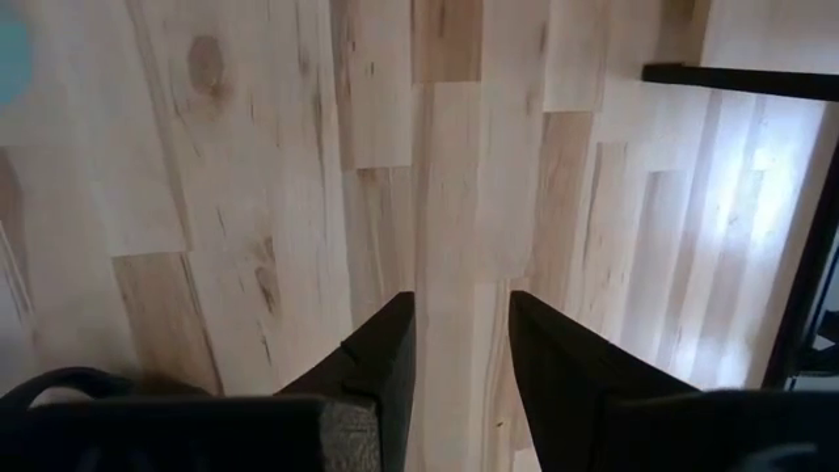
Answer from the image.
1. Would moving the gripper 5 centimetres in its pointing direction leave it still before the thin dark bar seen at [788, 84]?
yes
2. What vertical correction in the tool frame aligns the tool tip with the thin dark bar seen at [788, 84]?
Offset is 5.4 centimetres up.
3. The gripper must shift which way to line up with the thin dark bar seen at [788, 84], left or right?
Right, as far as I can tell.
